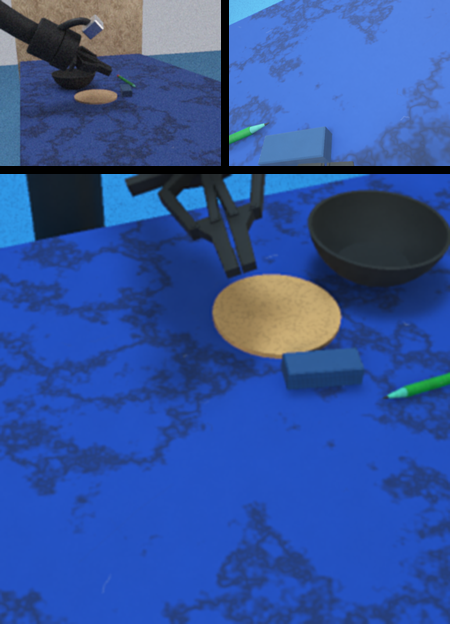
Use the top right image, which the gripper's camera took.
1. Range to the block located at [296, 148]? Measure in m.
0.160
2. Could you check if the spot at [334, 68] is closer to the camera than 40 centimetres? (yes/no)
yes
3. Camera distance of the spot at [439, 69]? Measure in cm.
17.5
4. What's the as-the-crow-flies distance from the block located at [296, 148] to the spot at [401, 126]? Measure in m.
0.079
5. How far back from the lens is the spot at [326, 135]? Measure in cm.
16.2
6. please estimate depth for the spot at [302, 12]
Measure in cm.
31.3
